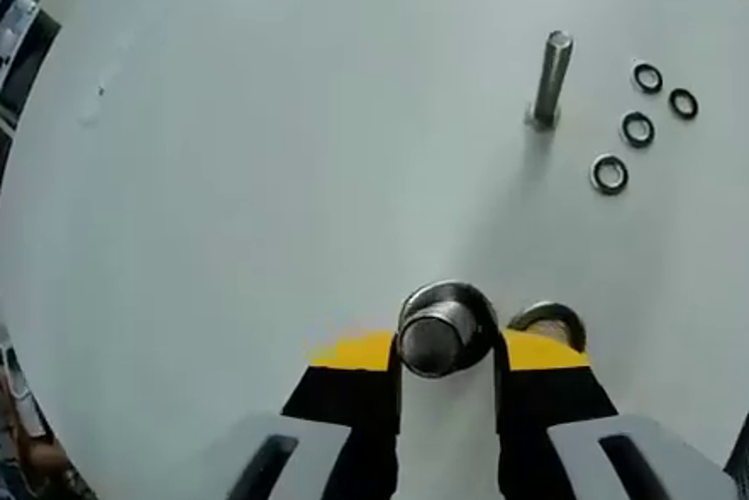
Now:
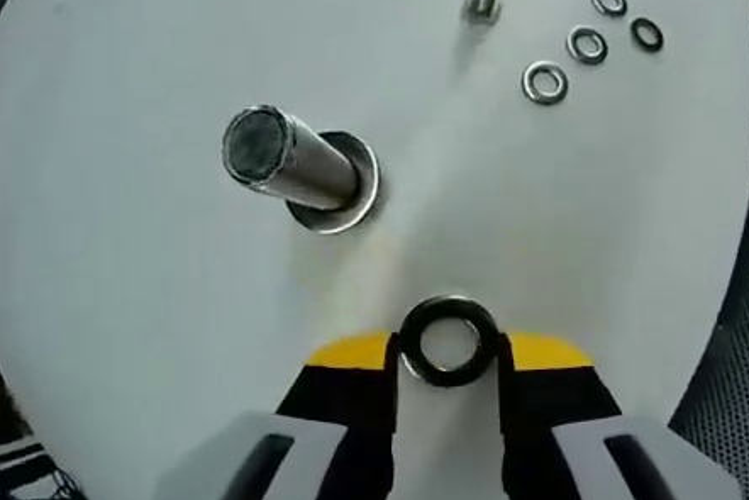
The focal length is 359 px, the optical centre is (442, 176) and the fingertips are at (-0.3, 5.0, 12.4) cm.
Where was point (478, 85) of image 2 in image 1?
[554, 188]
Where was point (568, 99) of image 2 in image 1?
[630, 184]
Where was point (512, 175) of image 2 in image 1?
[596, 263]
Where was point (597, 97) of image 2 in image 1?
[655, 176]
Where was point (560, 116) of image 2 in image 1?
[627, 202]
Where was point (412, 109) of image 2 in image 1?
[501, 221]
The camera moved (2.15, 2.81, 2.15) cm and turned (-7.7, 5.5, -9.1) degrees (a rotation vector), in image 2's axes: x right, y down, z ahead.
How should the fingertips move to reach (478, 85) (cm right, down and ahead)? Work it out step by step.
In image 1: (554, 188)
Lens distortion: small
Corrected for the turn = (554, 188) rotated by (7.7, -5.5, 9.1) degrees = (518, 155)
Parallax in y = 155 - 85 = 70 px
Pixels from centre = 155 - 176 = -21 px
Depth = (focal length * move down - pixels from centre * move ahead) / parallax = (359 * 2.81 - (-21) * 2.15) / 70 = (1008.79 - (-45.15)) / 70 = 1053.94 / 70 = 15.1 cm
Right of the camera = (x - centre x) * depth / focal length = (478 - 442) * 15.1 / 359 = 1.5 cm
Down from the camera = (y - centre y) * depth / focal length = (85 - 176) * 15.1 / 359 = -3.8 cm
From the fingertips = (right, down, depth) - fingertips = (1.5, -3.8, 15.1) - (-0.3, 5.0, 12.4) = (1.8, -8.8, 2.7) cm
Between the fingers? no
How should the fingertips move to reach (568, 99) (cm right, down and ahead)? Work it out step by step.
In image 1: (630, 184)
Lens distortion: too large to triangulate
Depth: about 14.1 cm
Right of the camera: about 5.3 cm
Down from the camera: about -3.2 cm
From the fingertips = (right, down, depth) - fingertips = (5.3, -3.2, 14.1) - (-0.3, 5.0, 12.4) = (5.6, -8.2, 1.7) cm
Between the fingers? no
